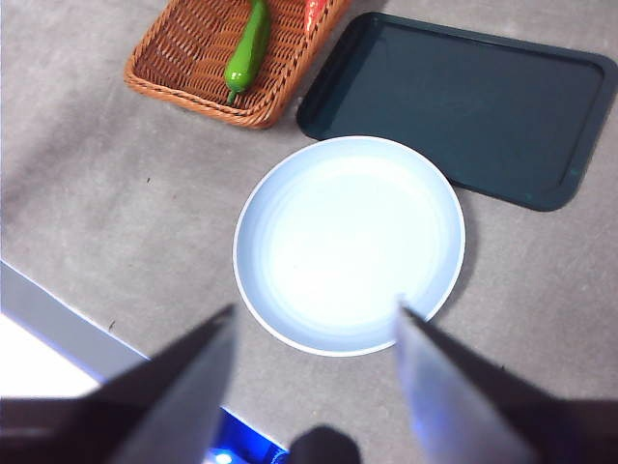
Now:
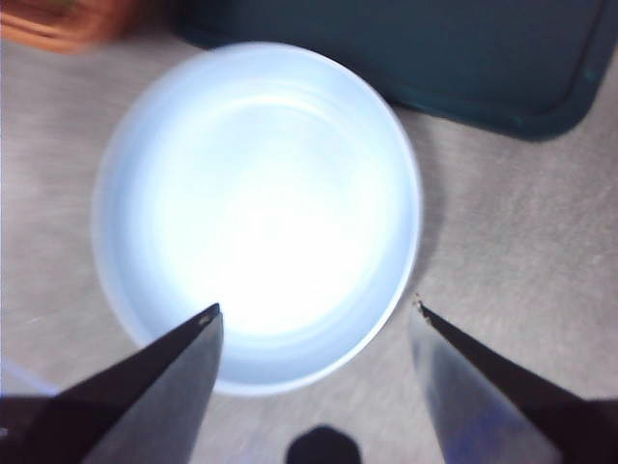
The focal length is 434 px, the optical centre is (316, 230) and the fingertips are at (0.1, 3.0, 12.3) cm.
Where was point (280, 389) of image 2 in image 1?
[354, 354]
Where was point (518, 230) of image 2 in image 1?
[530, 265]
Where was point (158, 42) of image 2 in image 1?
[289, 134]
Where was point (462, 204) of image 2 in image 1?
[491, 246]
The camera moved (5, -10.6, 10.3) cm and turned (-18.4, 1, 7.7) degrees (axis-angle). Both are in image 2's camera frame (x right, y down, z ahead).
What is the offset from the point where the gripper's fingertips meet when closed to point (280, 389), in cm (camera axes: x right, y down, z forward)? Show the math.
Match in image 1: (354, 354)
Lens distortion: small
Corrected for the turn = (354, 354) rotated by (18.4, -1, -7.7) degrees = (352, 206)
Parallax in y = 206 - 389 = -183 px
Pixels from centre = 206 - 230 = -24 px
Depth = (focal length × move down - pixels from centre × move ahead) / parallax = (434 × (-10.6) - (-24) × 10.3) / (-183) = (-4600.4 - (-247.2)) / (-183) = -4353.2 / (-183) = 23.8 cm
Right of the camera = (x - centre x) × depth / focal length = (280 - 316) × 23.8 / 434 = -2.0 cm
Down from the camera = (y - centre y) × depth / focal length = (389 - 230) × 23.8 / 434 = 8.7 cm
From the fingertips = (right, down, depth) - fingertips = (-2.0, 8.7, 23.8) - (0.1, 3.0, 12.3) = (-2.1, 5.7, 11.5) cm
Between the fingers? no
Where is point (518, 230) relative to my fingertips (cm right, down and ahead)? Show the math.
Match in image 1: (530, 265)
Lens distortion: small
Corrected for the turn = (530, 265) rotated by (18.4, -1, -7.7) degrees = (522, 94)
Parallax in y = 94 - 230 = -136 px
Pixels from centre = 94 - 230 = -136 px
Depth = (focal length × move down - pixels from centre × move ahead) / parallax = (434 × (-10.6) - (-136) × 10.3) / (-136) = (-4600.4 - (-1400.8)) / (-136) = -3199.6 / (-136) = 23.5 cm
Right of the camera = (x - centre x) × depth / focal length = (518 - 316) × 23.5 / 434 = 10.9 cm
Down from the camera = (y - centre y) × depth / focal length = (230 - 230) × 23.5 / 434 = 0.0 cm
From the fingertips = (right, down, depth) - fingertips = (10.9, 0.0, 23.5) - (0.1, 3.0, 12.3) = (10.8, -3.0, 11.2) cm
Between the fingers? no
